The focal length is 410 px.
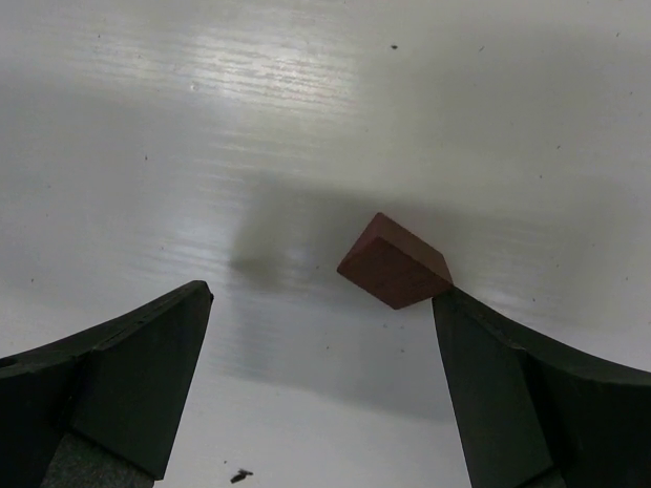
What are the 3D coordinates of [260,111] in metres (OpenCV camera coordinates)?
(-0.023, -0.046, 0.144)

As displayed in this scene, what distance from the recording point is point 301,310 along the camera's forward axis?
6.63 inches

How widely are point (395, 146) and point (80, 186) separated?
123mm

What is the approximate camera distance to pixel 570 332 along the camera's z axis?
0.156 metres

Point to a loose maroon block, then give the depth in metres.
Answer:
[395,261], 0.136 metres

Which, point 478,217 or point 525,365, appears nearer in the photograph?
point 525,365

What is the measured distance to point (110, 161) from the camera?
0.158m

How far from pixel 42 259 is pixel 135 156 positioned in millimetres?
67

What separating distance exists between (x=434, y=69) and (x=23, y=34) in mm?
144

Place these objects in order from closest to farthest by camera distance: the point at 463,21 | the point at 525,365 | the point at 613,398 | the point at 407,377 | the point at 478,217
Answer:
the point at 613,398, the point at 525,365, the point at 463,21, the point at 478,217, the point at 407,377

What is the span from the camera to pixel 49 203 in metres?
0.167

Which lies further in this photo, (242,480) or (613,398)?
(242,480)

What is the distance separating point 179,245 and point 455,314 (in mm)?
108

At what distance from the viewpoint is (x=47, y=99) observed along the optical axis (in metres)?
0.153

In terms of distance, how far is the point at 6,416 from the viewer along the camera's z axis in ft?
0.201

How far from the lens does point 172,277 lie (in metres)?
0.171

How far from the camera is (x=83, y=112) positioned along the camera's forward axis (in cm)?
15.3

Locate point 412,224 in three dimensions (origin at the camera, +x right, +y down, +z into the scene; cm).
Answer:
(3.2, -0.7, 15.0)
